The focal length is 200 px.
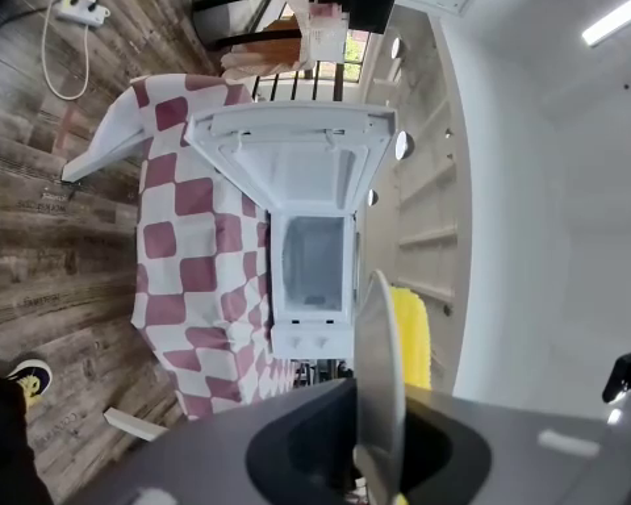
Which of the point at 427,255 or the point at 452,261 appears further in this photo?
the point at 427,255

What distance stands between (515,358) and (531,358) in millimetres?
324

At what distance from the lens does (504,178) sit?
135.9 cm

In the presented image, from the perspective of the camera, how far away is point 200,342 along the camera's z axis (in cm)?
36.7

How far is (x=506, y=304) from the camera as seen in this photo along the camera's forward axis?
4.378ft

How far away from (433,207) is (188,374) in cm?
510.0

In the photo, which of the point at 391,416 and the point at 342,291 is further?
the point at 342,291

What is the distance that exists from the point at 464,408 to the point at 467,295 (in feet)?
6.049

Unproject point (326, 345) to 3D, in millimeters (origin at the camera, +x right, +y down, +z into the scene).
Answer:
(26, 270, 538)

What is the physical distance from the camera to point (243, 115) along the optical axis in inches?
8.11

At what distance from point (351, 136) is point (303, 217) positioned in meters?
0.386

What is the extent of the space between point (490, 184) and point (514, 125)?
0.983 m

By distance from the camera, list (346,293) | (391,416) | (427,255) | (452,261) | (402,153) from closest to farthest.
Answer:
(391,416), (346,293), (402,153), (452,261), (427,255)

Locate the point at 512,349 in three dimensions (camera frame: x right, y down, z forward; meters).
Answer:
(2.076, 0.993, 1.313)

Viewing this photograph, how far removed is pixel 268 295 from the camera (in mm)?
609

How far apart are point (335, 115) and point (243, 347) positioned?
1.453 feet

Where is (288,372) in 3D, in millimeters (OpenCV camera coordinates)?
(-138, 530, 795)

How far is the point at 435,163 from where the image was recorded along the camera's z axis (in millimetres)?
3797

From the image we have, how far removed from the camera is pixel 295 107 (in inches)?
7.88

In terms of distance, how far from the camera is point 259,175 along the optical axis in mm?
340

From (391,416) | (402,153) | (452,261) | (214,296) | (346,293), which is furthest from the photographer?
(452,261)

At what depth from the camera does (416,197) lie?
4.766m

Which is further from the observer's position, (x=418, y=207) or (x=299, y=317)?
(x=418, y=207)
